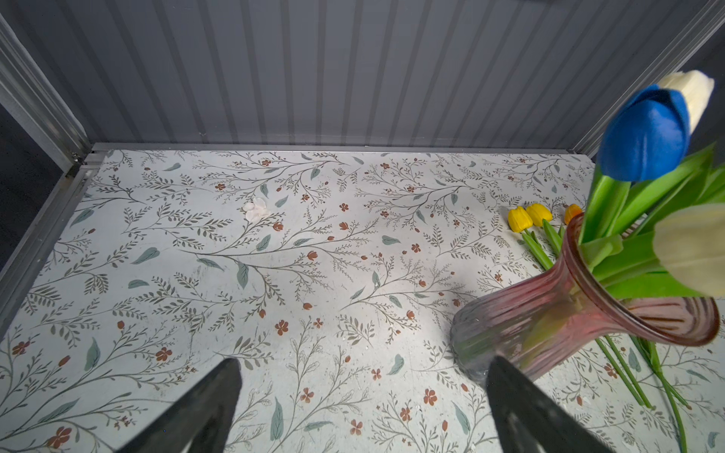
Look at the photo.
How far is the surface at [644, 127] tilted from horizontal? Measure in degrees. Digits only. 80
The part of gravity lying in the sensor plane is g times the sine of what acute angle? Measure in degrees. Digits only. 38
